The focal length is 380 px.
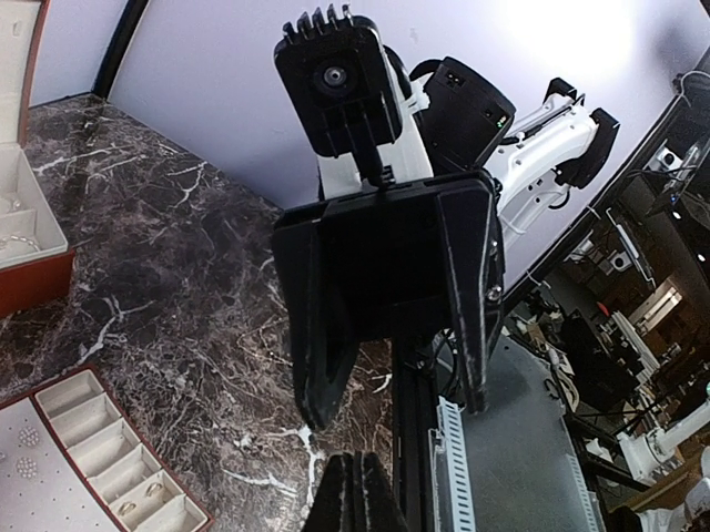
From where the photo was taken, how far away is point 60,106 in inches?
19.17

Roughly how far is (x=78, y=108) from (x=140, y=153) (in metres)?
0.172

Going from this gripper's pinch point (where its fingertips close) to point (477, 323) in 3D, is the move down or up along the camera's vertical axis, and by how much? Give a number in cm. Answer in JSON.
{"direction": "up", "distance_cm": 3.8}

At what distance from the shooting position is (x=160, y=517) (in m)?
0.201

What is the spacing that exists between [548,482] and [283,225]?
25.13 inches

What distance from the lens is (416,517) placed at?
0.342 meters

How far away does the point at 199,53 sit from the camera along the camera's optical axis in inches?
24.32

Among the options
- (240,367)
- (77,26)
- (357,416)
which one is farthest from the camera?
(77,26)

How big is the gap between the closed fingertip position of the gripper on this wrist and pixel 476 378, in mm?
41

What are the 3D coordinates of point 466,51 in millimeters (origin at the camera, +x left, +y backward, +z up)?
(-215, -581, 385)

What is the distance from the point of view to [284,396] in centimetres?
37.9

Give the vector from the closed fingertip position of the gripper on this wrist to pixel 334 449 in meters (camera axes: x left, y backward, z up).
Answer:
(0.014, -0.270, -0.134)

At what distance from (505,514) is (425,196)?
0.485m

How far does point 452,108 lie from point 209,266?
1.163ft

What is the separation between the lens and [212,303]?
0.416 m

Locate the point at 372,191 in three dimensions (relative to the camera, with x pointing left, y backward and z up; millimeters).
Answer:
(-12, -169, 34)

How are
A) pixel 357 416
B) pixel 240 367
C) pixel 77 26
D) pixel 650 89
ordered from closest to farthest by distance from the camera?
pixel 240 367
pixel 357 416
pixel 77 26
pixel 650 89

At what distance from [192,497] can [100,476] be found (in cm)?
6.9

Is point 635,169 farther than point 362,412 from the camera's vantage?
Yes

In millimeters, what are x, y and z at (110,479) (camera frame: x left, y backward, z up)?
(163, -200, -147)

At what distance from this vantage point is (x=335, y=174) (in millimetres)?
171

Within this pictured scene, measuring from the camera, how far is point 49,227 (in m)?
0.276

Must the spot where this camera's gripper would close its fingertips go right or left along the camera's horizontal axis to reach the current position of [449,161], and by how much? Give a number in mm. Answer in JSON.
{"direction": "right", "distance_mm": 60}

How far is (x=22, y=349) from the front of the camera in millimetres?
232

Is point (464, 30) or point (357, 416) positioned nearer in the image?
point (357, 416)

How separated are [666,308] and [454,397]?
3.509 m

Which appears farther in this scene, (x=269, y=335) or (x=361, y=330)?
(x=269, y=335)
